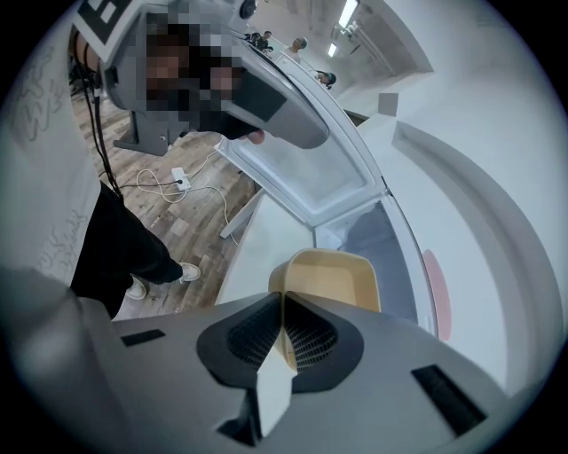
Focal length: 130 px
Say the depth of the surface at (315,113). Answer in a sentence. -> The camera depth at the surface at (315,113) is 7.5cm.
Estimate how far the surface at (386,172) lies from the surface at (165,192) in the physical scene. Answer in a sentence. -> The vector from the surface at (165,192) to the surface at (386,172) has a length of 164.6cm.
Is the surface at (165,192) or is the surface at (302,199) the farther one from the camera? Answer in a sentence. -> In this photo, of the surface at (165,192) and the surface at (302,199), the more distant one is the surface at (165,192).
Compared with the surface at (301,113), is the surface at (386,172) closer to the camera? -> no
Does the surface at (193,297) lie beyond 37cm of the camera? -> yes
What's the z-distance of the surface at (307,136) from the camera? Answer in a sentence. -> Seen from the camera, the surface at (307,136) lies at a depth of 8.6cm.
Q: distance between the surface at (315,113) and the surface at (301,113)? Answer in a sentence. -> As the crow flies, the surface at (315,113) to the surface at (301,113) is 1.5cm.
